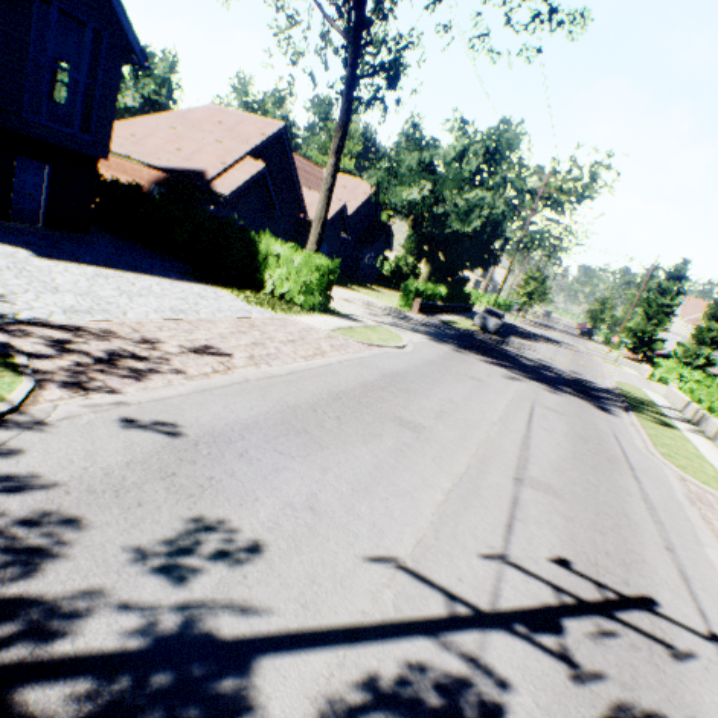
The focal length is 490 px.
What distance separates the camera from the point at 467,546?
629 centimetres

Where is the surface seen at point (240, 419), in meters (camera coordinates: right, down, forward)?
(-1.92, 1.00, 7.74)

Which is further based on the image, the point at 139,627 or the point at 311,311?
the point at 311,311

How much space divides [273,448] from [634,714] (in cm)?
513

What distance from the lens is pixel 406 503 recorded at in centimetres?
688

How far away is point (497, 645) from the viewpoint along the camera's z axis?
4660mm

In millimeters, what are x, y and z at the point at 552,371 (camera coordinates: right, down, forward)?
(10402, 751, 26732)

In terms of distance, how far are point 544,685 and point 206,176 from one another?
25725 mm

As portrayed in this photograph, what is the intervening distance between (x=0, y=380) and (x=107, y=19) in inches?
645

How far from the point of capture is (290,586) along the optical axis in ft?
14.8

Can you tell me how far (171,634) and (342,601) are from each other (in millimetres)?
1626

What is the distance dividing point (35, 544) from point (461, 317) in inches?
1474

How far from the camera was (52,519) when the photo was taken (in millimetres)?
4344

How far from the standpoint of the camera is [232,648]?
3633mm

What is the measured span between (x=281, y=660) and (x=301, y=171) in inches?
1537

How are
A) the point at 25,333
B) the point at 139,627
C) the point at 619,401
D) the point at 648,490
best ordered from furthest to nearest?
the point at 619,401
the point at 648,490
the point at 25,333
the point at 139,627

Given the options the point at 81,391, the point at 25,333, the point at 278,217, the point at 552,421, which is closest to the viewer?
the point at 81,391

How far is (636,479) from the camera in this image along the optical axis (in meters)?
11.9

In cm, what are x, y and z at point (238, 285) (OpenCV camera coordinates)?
(-488, -289, 1983)

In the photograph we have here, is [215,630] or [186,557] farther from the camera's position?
[186,557]

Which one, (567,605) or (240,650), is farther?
(567,605)

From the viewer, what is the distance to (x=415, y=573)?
17.6ft

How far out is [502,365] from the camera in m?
22.8
